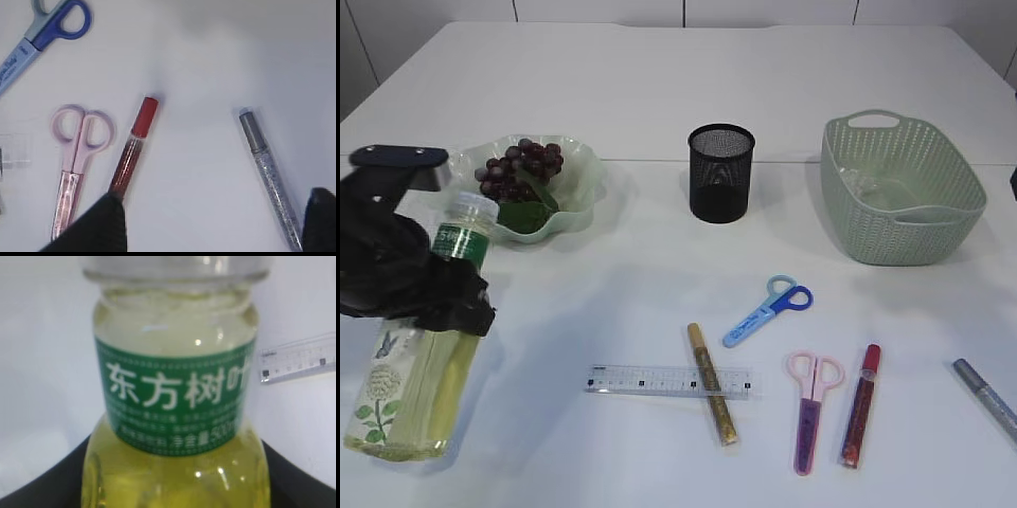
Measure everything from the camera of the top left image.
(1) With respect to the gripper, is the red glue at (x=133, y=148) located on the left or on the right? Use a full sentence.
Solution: To line up with the red glue at (x=133, y=148), the gripper must shift left.
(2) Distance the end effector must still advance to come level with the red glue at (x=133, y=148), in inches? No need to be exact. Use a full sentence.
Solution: The approach depth from the fingertips to the red glue at (x=133, y=148) is about 8 inches.
